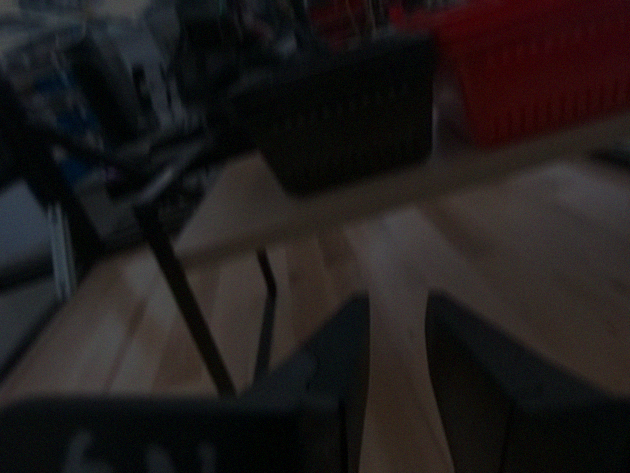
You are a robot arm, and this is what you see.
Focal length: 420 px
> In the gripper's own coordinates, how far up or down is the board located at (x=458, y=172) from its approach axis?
Up 8 mm.
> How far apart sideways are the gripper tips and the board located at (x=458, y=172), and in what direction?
Right 46 mm.
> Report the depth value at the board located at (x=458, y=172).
About 229 mm.
